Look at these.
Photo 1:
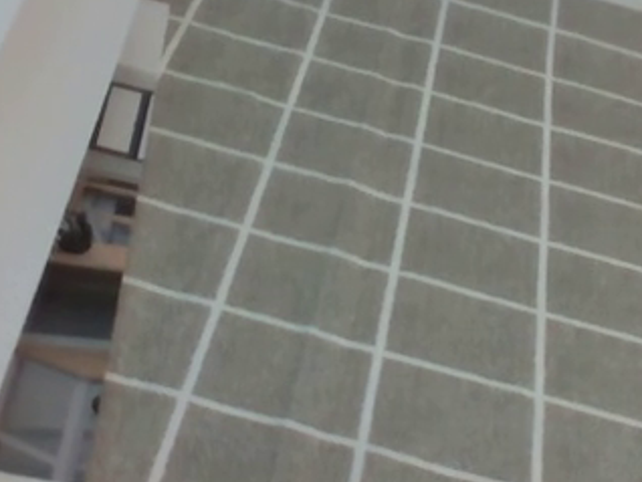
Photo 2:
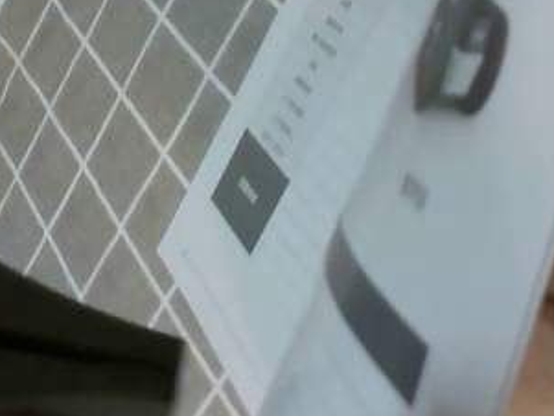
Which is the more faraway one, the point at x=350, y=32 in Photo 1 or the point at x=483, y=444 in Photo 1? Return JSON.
{"answer": "point at x=350, y=32 in Photo 1"}
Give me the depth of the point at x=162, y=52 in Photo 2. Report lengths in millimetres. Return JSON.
{"answer_mm": 466}
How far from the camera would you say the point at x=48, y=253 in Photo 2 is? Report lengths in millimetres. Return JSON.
{"answer_mm": 510}
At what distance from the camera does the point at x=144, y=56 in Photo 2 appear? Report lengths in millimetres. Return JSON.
{"answer_mm": 476}
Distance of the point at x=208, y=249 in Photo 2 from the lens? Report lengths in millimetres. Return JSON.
{"answer_mm": 415}
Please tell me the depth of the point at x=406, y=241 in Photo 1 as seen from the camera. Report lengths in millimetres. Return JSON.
{"answer_mm": 407}
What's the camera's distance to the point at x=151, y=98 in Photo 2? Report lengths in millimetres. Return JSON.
{"answer_mm": 467}
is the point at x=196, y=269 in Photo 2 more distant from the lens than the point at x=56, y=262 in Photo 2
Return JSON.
{"answer": false}
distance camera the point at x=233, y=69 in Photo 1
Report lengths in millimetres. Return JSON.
{"answer_mm": 466}
